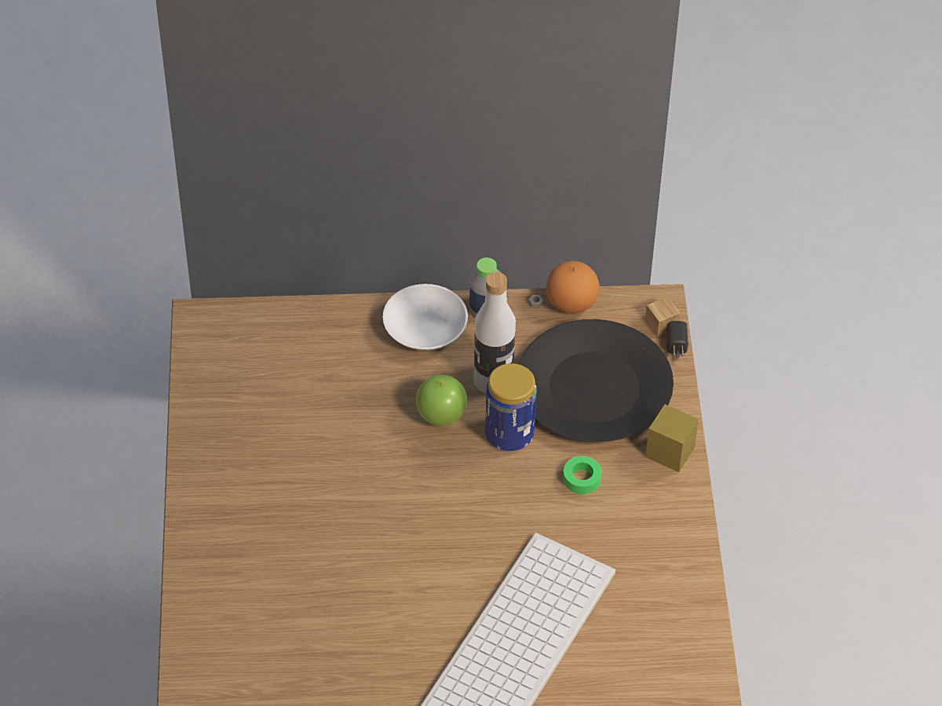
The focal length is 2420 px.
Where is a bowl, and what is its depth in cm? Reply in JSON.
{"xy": [425, 317], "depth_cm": 373.9}
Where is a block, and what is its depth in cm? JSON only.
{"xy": [671, 438], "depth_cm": 351.3}
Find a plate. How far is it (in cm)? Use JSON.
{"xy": [597, 380], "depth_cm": 366.5}
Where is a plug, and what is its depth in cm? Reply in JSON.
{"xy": [677, 338], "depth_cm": 368.1}
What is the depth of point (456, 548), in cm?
347.2
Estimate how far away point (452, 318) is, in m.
3.732
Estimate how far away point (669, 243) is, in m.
4.813
